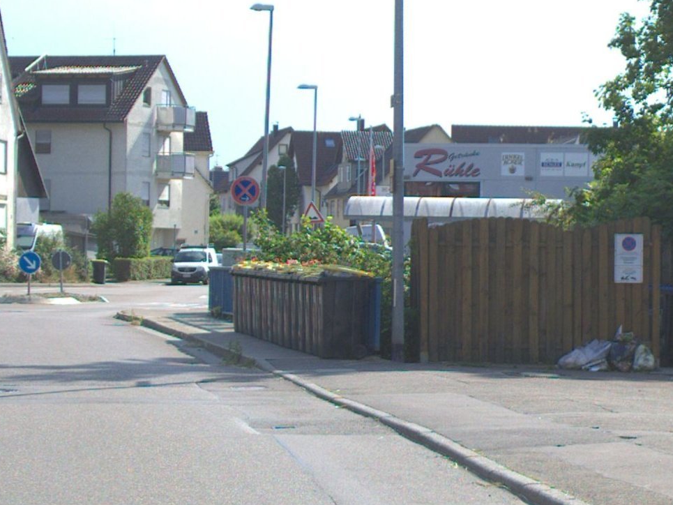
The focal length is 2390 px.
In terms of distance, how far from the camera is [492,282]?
97.1 ft

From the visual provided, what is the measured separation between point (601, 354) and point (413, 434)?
1040cm

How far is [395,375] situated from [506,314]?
11.1 feet

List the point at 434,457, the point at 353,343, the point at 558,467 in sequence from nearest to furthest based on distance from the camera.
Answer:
the point at 558,467
the point at 434,457
the point at 353,343

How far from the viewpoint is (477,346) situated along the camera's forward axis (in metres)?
29.6

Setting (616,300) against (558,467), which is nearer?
(558,467)

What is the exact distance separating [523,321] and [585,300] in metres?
0.82

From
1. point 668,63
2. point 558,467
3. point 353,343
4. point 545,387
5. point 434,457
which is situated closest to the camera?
point 558,467

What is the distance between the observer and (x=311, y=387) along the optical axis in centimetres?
2551

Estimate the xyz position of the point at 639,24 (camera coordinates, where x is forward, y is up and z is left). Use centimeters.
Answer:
(4372, 414, -555)

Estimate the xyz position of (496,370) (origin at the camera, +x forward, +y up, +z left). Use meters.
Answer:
(27.45, -1.34, -1.84)

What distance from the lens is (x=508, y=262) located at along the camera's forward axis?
29598mm

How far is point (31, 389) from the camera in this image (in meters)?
24.8

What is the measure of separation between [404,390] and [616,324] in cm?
589

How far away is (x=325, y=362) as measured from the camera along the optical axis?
2869 cm

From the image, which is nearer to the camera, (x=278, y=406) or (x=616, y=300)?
(x=278, y=406)

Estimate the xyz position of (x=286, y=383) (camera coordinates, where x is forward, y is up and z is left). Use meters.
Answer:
(26.28, -1.42, 0.55)

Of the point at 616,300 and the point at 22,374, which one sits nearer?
the point at 22,374

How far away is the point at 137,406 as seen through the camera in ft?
74.5

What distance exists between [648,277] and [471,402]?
25.6ft

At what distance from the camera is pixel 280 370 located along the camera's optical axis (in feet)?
91.5

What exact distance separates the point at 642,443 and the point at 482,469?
1561 millimetres

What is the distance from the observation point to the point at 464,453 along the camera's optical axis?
17.5m
